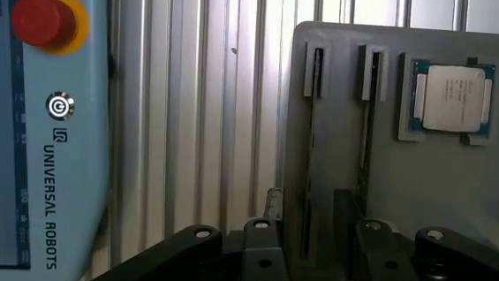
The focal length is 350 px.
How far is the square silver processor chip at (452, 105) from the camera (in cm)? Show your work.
Real size ≈ 4.2 cm
Edges: (451, 130), (456, 66)
Size in the image = √((456 − 451)² + (130 − 66)²) = 64 px
Distance from the camera = focal length × real size / size in the image = 350 × 4.2 / 64 = 23.0 cm
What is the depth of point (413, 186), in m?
0.24
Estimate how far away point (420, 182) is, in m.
0.24
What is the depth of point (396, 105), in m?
0.24
